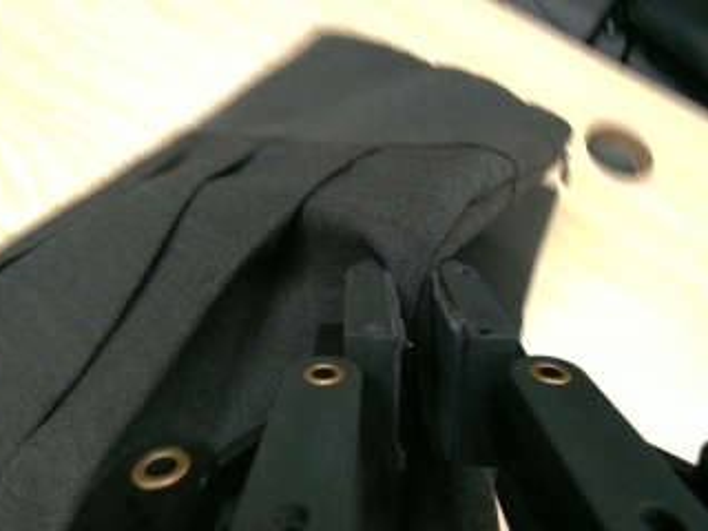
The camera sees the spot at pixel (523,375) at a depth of 69 millimeters.
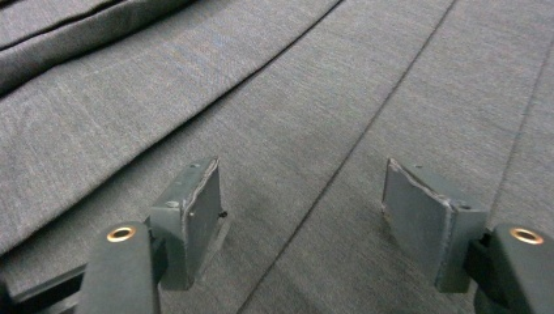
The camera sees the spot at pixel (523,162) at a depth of 115 millimeters.
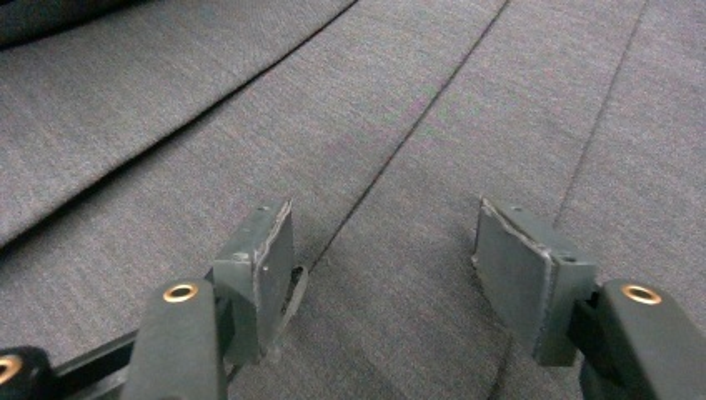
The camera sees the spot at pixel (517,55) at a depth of 145 millimeters.
